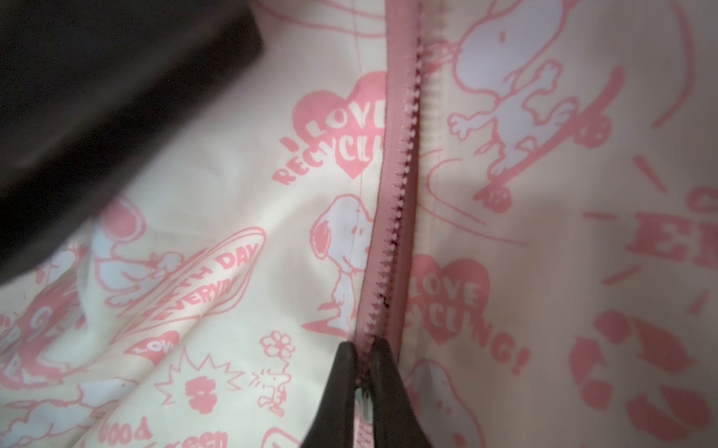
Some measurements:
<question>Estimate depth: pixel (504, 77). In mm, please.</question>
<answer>That's 81 mm.</answer>
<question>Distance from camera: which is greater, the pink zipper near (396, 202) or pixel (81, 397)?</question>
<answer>Pixel (81, 397) is deeper.</answer>
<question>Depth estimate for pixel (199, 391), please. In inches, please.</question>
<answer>It's 4.7 in away.</answer>
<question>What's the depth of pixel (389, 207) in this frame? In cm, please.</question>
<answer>The depth is 9.8 cm.</answer>
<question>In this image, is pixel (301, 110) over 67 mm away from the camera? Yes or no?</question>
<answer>yes</answer>
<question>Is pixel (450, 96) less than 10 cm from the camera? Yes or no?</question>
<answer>yes</answer>
